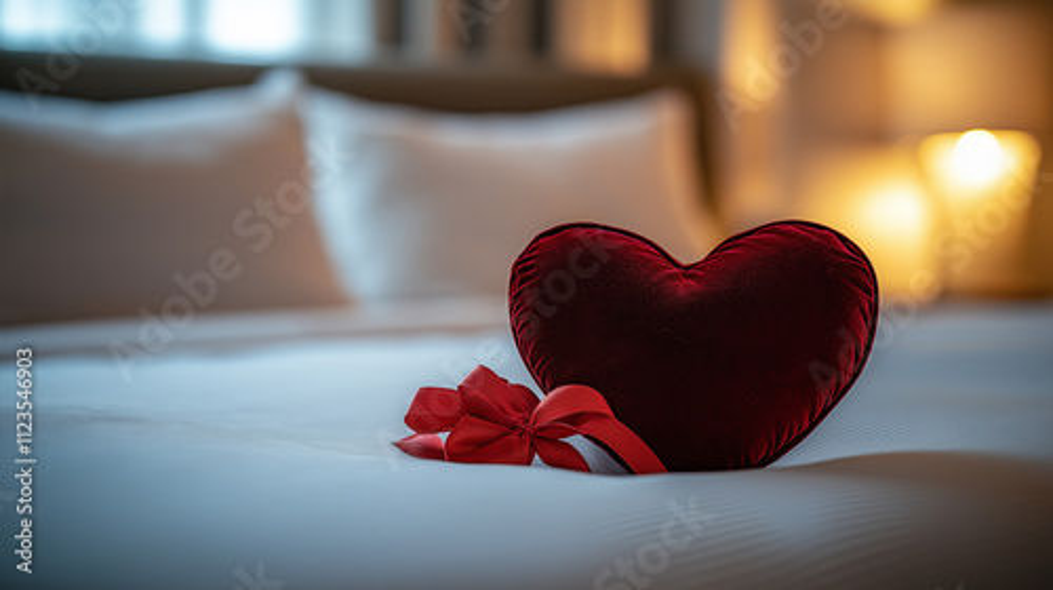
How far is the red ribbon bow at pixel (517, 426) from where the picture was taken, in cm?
Close to 127.0 cm.
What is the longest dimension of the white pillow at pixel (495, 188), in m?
That's around 0.643 m.
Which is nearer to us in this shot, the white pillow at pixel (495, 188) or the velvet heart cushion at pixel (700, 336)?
The velvet heart cushion is nearer the lens.
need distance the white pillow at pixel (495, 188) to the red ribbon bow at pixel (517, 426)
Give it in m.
Around 1.464 m.
